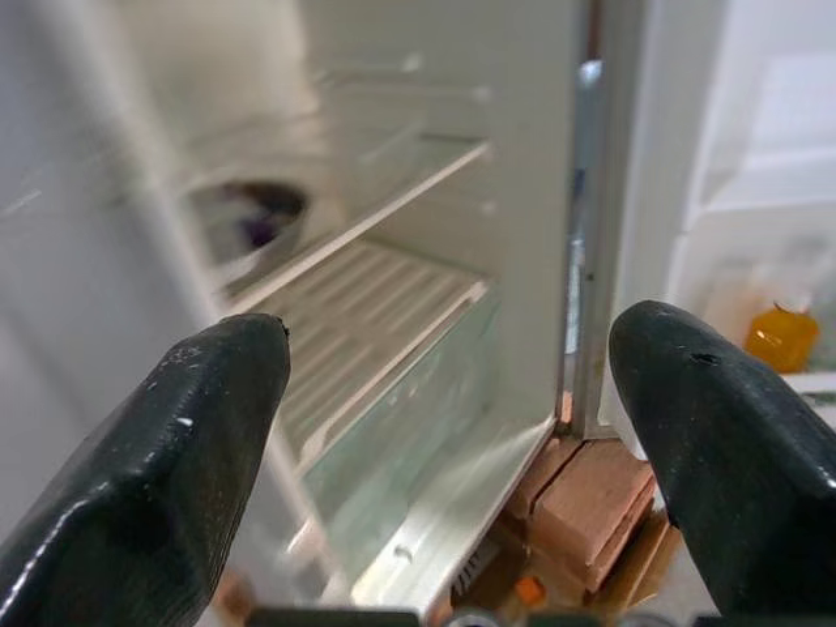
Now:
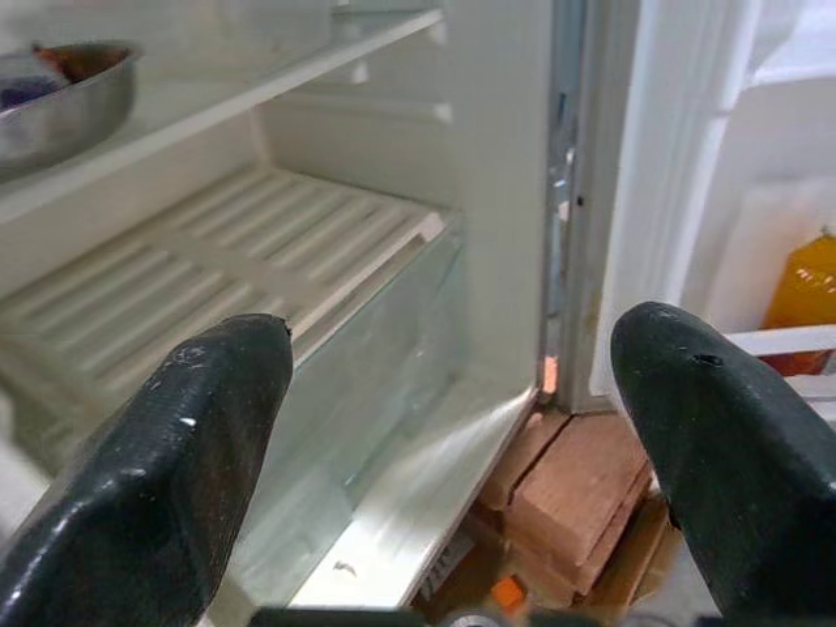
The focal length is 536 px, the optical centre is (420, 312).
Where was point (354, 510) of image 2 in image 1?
[409, 508]
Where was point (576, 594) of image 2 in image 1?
[586, 592]
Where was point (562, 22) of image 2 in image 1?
[577, 158]
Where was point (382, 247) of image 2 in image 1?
[441, 308]
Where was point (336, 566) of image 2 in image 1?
[396, 550]
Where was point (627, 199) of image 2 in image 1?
[625, 278]
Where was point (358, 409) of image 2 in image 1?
[417, 429]
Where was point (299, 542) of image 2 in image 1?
[369, 530]
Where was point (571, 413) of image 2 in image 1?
[583, 439]
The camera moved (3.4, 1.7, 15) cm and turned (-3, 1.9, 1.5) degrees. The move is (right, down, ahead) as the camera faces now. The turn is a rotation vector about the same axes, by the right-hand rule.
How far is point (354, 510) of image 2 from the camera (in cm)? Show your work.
In image 1: (409, 508)
Lens distortion: small
Without the rotation = (409, 508) rotated by (3, -1.9, -1.5) degrees = (396, 477)
Shift in x = 396 - 354 = 42 px
Pixels from centre = 396 - 420 = -24 px
Depth = (focal length · move right - pixels from centre · move ahead) / shift = (536 · 3.4 - (-24) · 15) / 42 = (1822.4 - (-360)) / 42 = 2182.4 / 42 = 52.0 cm
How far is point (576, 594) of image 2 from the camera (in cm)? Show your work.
In image 1: (586, 592)
Lens distortion: small
Without the rotation = (586, 592) rotated by (3, -1.9, -1.5) degrees = (569, 551)
Shift in y = 551 - 594 = -43 px
Pixels from centre = 551 - 312 = 239 px
Depth = (focal length · move down - pixels from centre · move ahead) / shift = (536 · 1.7 - 239 · 15) / (-43) = (911.2 - 3585) / (-43) = -2673.8 / (-43) = 62.2 cm
